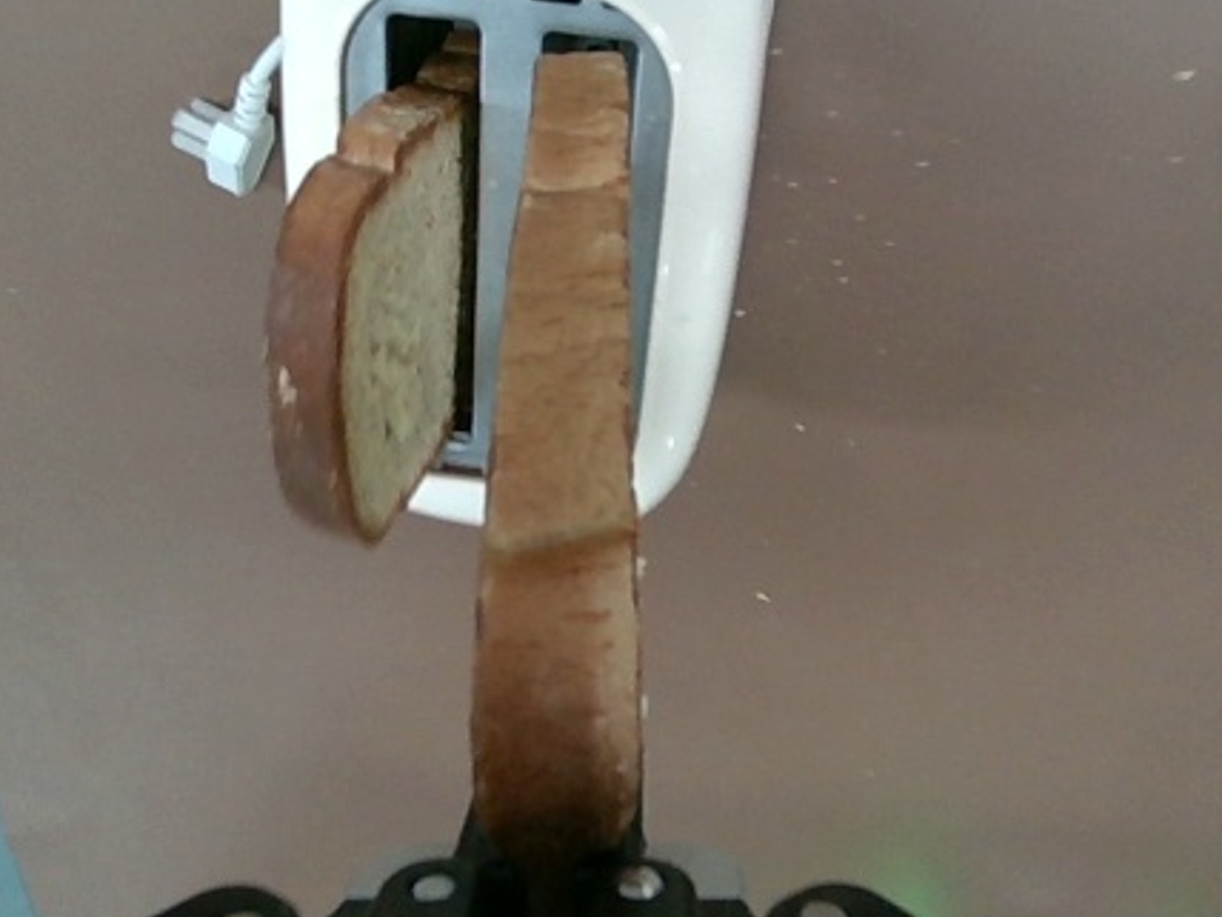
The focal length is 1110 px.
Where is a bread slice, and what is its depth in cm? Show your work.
Position in the image: (366, 287)
Edges: (352, 532), (374, 101)
Apparent span = sqrt((374 - 352)^2 + (532 - 101)^2) = 432 px
Real span ≈ 10.6 cm
Depth = focal length * real span / apparent span = 1110 * 10.6 / 432 = 27.2 cm
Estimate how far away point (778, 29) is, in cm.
43.1
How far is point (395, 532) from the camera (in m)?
0.564
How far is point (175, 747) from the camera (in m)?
0.658
